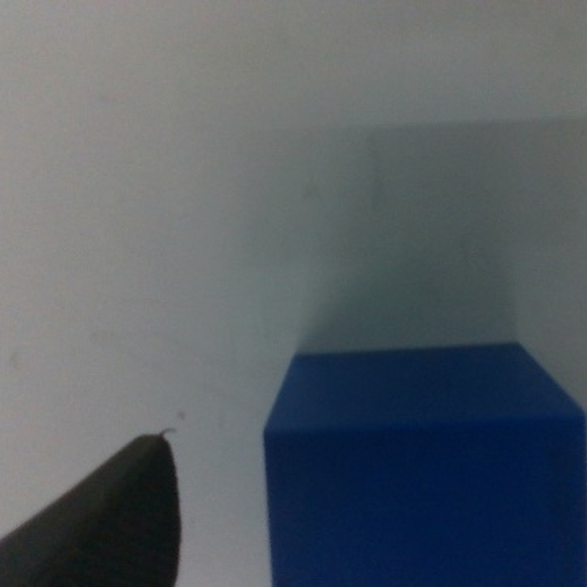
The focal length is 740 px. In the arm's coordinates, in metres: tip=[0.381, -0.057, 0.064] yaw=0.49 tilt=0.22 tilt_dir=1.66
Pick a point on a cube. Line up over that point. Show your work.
Cube: at (424, 465)
Going straight down, the gripper lands at: (401, 486)
Gap right in the image ≈ 0.005 m
Gap up in the image ≈ 0.004 m
Image right, in the arm's axes = (cos(yaw), sin(yaw)) = (cos(0.49), sin(0.49)) = (0.882, 0.471)
Image up, in the arm's axes = (-sin(yaw), cos(yaw)) = (-0.471, 0.882)
Move = gap right × image right + gap up × image up = 0.005 × (0.882, 0.471) + 0.004 × (-0.471, 0.882) = (0.003, 0.006) m
Target = tip + move = (0.381, -0.057) + (0.003, 0.006) = (0.384, -0.051) m
Distance to move = √(0.003² + 0.006²) = 0.007 m
Lined up already (within 0.02 m)? 0.007 < 0.02, so yes
